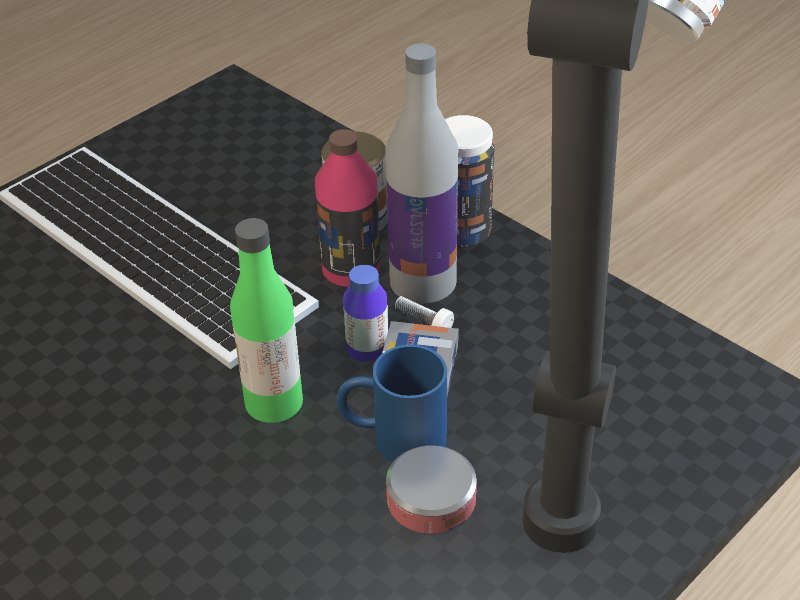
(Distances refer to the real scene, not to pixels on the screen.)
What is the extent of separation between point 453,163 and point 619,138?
1520mm

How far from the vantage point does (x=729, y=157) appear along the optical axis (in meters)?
2.689

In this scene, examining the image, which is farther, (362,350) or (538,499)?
(362,350)

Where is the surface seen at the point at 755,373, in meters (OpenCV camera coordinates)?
(0.372, 0.077, 1.322)

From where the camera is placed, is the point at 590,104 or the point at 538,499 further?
the point at 538,499

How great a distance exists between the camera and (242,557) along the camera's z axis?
1.163 metres

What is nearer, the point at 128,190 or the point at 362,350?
the point at 362,350

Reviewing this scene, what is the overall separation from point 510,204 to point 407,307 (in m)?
1.244

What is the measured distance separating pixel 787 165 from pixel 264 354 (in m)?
1.762

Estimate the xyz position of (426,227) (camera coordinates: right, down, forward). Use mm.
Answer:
(28, -77, 1337)

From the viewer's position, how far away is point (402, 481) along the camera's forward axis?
46.47 inches

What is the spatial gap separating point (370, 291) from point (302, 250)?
0.709ft

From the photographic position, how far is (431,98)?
1.258 m

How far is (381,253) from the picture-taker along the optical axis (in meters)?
1.476

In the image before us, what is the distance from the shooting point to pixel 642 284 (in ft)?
7.871

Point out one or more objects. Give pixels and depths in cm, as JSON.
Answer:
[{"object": "bottle", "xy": [264, 329], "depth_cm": 119.6}]

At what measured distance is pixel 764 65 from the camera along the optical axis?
116.11 inches

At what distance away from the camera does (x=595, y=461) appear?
123.9 cm
